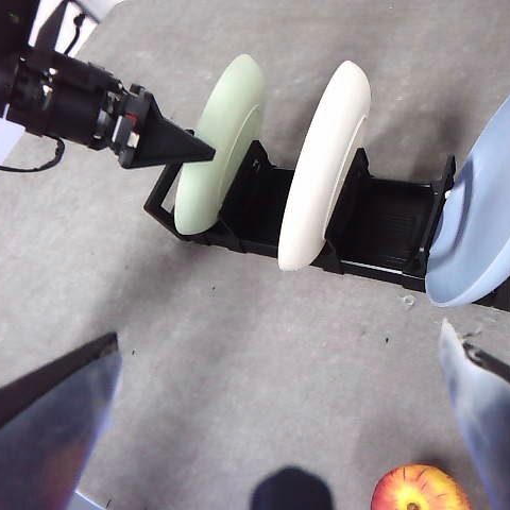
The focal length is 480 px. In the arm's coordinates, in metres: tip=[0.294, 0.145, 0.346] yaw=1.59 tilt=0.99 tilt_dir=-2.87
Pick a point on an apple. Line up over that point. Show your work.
Apple: pixel (420, 492)
Where the gripper would land: (410, 481)
Gap right in the picture ≈ 0.007 m
Gap up in the picture ≈ -0.008 m
Picture right, in the arm's axes = (cos(yaw), sin(yaw)) = (cos(1.59), sin(1.59)) = (-0.019, 1.000)
Picture up, in the arm's axes = (-sin(yaw), cos(yaw)) = (-1.000, -0.019)
Move = gap right · picture right + gap up · picture up = 0.007 · (-0.019, 1.000) + (-0.008) · (-1.000, -0.019) = (0.008, 0.007) m
New position = tip + move = (0.294, 0.145) + (0.008, 0.007) = (0.302, 0.152) m
Length of the move = √(0.008² + 0.007²) = 0.011 m
Lined up already (within 0.02 m)? 0.011 < 0.02, so yes
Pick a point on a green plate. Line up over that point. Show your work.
Green plate: pixel (221, 139)
Where the gripper would land: (410, 481)
Gap right in the picture ≈ -0.120 m
Gap up in the picture ≈ 0.276 m
Picture right, in the arm's axes = (cos(yaw), sin(yaw)) = (cos(1.59), sin(1.59)) = (-0.019, 1.000)
Picture up, in the arm's axes = (-sin(yaw), cos(yaw)) = (-1.000, -0.019)
Move = gap right · picture right + gap up · picture up = -0.120 · (-0.019, 1.000) + 0.276 · (-1.000, -0.019) = (-0.274, -0.125) m
New position = tip + move = (0.294, 0.145) + (-0.274, -0.125) = (0.020, 0.020) m
Length of the move = √((-0.274)² + (-0.125)²) = 0.301 m
Lined up already (within 0.02 m)? 0.301 ≥ 0.02, so no
